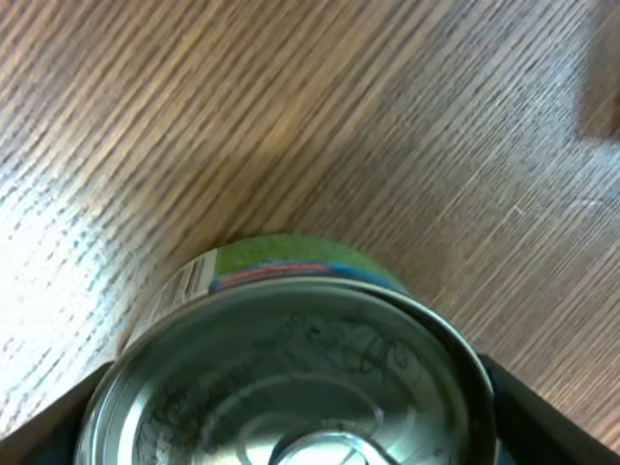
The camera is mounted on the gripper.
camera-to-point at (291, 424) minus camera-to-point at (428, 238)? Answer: -3.2 cm
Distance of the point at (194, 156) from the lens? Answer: 9.1 cm
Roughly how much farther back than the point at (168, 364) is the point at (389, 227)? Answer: 3.3 cm
